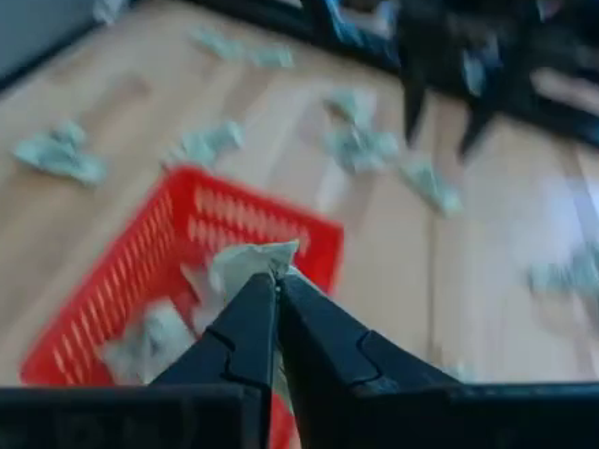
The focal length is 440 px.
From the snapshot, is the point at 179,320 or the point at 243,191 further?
the point at 243,191

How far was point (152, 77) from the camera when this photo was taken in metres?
0.418

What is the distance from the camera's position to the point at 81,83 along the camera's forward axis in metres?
0.381

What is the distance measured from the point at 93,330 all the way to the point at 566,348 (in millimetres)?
322

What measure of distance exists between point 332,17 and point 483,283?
0.348m

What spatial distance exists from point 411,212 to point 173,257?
0.688 feet

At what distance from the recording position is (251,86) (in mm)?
456

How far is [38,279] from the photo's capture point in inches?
9.82

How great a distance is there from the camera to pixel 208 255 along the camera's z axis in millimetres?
294

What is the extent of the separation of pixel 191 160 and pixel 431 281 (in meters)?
0.209

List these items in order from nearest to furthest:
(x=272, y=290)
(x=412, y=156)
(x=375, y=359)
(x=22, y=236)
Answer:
(x=375, y=359), (x=272, y=290), (x=22, y=236), (x=412, y=156)

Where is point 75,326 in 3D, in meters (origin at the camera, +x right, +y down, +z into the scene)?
(-0.103, 0.047, 0.193)

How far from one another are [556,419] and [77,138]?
1.165 ft

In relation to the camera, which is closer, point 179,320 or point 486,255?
point 179,320

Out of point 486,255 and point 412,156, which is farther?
point 412,156

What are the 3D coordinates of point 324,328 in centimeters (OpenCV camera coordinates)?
(0.4, 1.7, 7.6)

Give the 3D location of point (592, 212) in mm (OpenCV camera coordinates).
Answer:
(283, -12, 469)

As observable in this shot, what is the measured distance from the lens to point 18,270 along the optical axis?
249mm

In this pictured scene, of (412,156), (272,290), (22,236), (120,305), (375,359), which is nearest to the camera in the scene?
(375,359)

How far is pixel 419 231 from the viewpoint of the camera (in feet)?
1.250

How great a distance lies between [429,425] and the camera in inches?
1.52

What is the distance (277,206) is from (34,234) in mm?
158

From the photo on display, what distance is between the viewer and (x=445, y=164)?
45.5 cm
